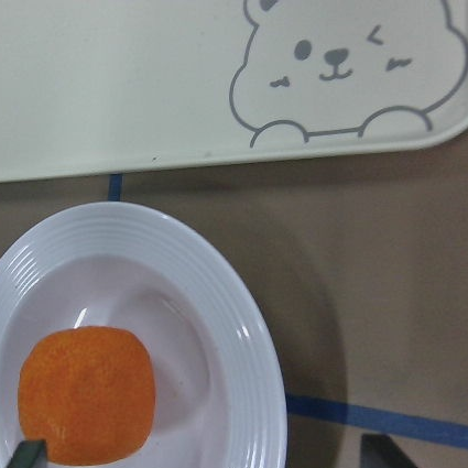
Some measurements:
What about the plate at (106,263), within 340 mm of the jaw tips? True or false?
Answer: True.
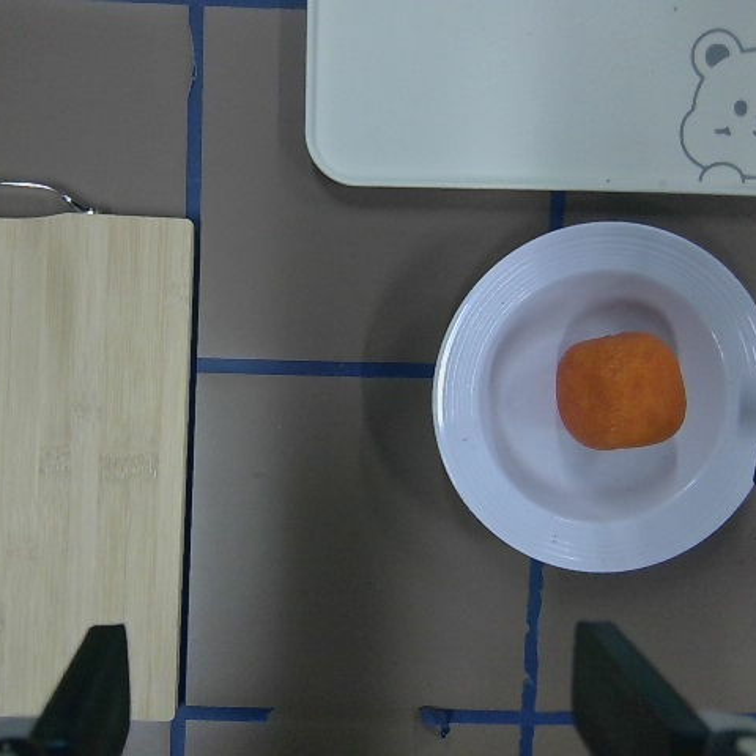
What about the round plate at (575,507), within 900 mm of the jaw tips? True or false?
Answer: True.
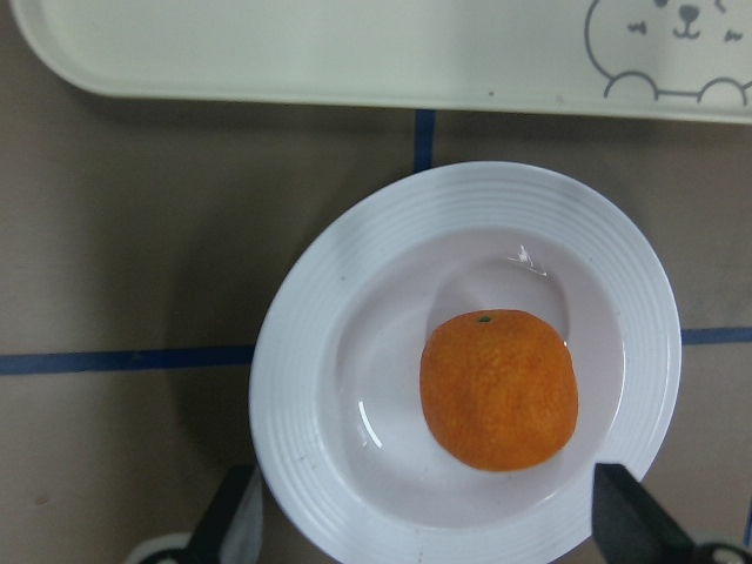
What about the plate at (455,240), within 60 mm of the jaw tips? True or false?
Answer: False.
